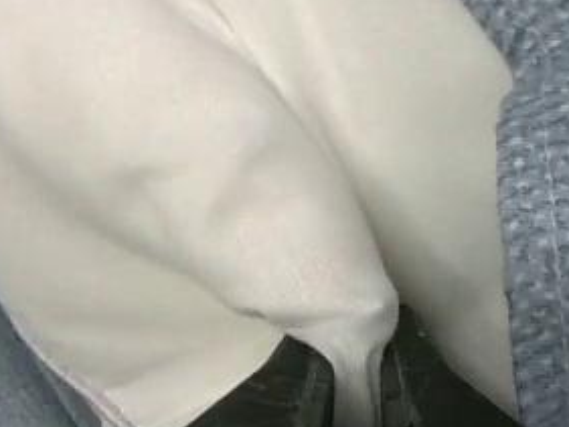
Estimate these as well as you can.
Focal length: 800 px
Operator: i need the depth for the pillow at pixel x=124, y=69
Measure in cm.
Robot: roughly 15.1 cm
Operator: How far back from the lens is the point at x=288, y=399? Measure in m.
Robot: roughly 0.096 m
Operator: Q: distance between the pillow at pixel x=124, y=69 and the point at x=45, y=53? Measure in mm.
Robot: roughly 18 mm
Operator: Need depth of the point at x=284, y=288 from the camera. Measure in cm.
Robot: roughly 13.3 cm
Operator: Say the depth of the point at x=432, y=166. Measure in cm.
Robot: roughly 13.7 cm
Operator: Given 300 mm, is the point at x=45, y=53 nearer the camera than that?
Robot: yes
